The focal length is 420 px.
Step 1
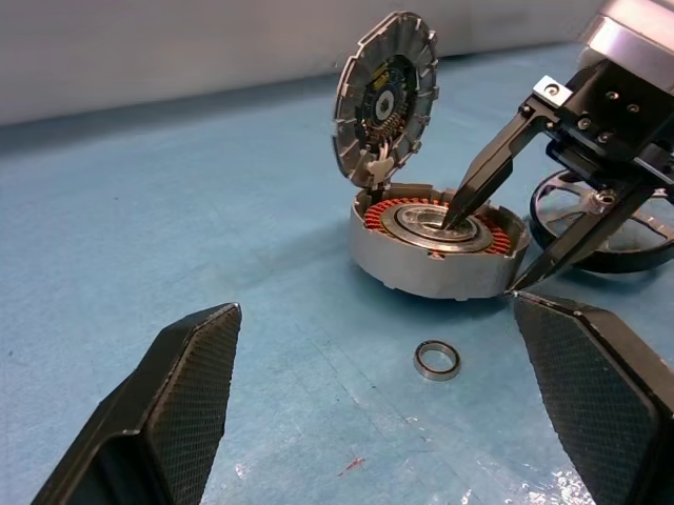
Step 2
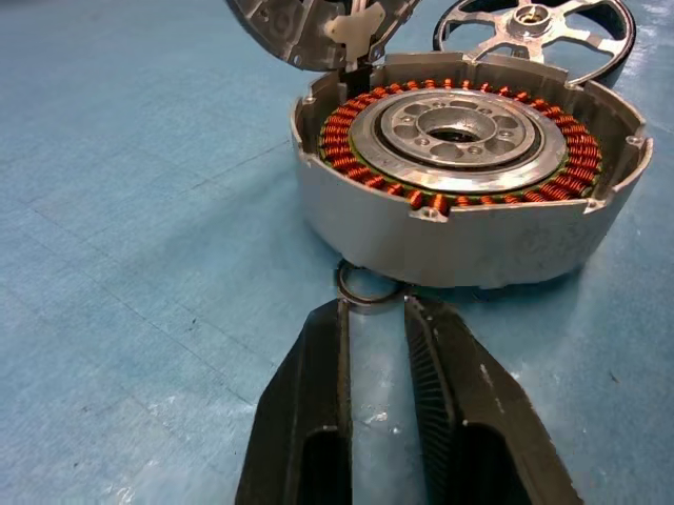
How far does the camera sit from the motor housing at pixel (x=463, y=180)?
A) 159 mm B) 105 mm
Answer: B
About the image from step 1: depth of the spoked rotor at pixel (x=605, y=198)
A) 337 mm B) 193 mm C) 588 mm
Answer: B
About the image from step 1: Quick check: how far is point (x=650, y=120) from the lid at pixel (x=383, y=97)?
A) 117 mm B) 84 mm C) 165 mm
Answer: A
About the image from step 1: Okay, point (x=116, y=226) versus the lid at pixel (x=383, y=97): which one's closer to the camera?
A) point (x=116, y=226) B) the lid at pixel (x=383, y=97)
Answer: B
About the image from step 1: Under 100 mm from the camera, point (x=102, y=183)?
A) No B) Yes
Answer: A
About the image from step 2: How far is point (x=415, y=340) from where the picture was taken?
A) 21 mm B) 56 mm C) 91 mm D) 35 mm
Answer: C
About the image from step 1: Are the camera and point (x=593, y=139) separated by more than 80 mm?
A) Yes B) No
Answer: A
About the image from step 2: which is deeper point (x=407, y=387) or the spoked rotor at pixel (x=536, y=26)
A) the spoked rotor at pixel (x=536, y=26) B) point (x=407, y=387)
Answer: A
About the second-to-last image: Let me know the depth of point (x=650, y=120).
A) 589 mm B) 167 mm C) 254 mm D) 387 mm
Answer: B
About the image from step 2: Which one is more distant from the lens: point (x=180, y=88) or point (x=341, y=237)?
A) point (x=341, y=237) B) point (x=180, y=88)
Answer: B
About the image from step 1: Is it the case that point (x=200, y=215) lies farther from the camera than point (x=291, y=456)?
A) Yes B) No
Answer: A
